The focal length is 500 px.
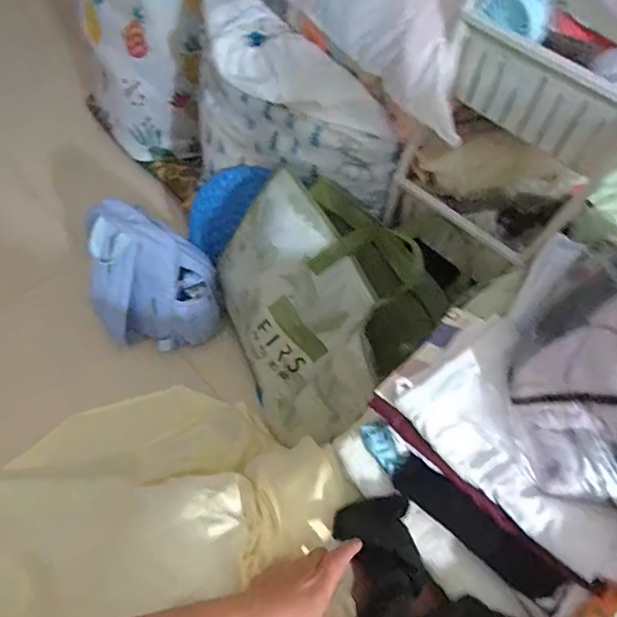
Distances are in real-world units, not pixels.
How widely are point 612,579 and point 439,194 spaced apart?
586mm

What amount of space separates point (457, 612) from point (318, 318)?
50.6 cm

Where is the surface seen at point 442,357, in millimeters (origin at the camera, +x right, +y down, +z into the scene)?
(152, 56, 564)

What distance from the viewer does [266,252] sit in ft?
2.910

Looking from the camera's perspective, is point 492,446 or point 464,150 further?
point 464,150

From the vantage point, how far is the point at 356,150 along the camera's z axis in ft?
2.664

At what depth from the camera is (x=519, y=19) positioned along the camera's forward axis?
58.5cm

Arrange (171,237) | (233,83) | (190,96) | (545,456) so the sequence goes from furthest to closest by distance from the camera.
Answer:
(190,96), (171,237), (233,83), (545,456)

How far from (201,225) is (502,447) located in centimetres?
83.0

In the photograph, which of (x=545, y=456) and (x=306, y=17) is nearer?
(x=545, y=456)

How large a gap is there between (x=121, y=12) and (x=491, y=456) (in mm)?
1246

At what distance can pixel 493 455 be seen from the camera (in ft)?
1.644

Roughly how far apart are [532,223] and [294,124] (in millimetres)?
414

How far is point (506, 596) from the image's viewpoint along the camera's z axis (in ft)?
1.549

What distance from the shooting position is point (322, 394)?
84.0cm

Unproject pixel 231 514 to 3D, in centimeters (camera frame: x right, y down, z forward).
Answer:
(-7.6, 20.3, 48.9)

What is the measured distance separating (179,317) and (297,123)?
0.454 metres

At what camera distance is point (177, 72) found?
3.811 ft

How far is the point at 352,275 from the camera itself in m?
0.868

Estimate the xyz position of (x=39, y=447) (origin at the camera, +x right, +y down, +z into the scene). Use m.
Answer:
(-0.515, 0.266, 0.947)

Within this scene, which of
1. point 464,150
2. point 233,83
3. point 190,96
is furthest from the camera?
point 190,96

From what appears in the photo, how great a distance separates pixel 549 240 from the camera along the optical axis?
27.14 inches
